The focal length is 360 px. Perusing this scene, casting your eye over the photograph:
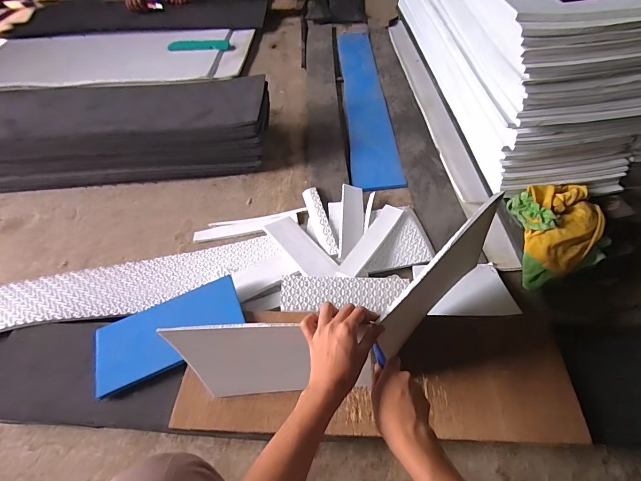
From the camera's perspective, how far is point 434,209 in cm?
100.5

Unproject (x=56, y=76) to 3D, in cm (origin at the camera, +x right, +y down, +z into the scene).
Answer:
(-115.4, -72.2, 169.4)

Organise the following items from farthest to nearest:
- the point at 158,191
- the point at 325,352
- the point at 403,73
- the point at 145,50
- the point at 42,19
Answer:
the point at 42,19 → the point at 145,50 → the point at 403,73 → the point at 158,191 → the point at 325,352

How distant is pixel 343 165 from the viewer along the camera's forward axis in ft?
3.77

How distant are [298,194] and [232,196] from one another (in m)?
0.20

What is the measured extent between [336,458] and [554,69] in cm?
78.7

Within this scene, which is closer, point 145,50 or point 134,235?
point 134,235

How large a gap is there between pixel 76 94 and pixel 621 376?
5.205ft

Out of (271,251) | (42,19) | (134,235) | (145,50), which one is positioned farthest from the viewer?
(42,19)

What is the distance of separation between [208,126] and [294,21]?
1292 millimetres

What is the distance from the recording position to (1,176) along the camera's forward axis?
1.15 meters

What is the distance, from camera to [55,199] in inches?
45.83

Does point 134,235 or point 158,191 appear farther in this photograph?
point 158,191

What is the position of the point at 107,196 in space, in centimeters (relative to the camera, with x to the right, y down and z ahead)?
(-65.1, -13.5, 117.5)

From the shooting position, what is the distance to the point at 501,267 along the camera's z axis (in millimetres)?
851

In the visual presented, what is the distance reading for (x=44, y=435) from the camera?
73.3 centimetres

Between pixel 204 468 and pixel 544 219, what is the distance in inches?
29.82

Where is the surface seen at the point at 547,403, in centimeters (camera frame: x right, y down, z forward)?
(38.2, 27.3, 57.9)

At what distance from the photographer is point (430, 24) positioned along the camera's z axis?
120.4cm

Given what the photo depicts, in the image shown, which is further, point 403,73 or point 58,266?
point 403,73

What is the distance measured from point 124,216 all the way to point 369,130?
32.03 inches

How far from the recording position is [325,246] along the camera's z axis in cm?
90.5

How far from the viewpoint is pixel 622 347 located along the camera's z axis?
0.71 meters
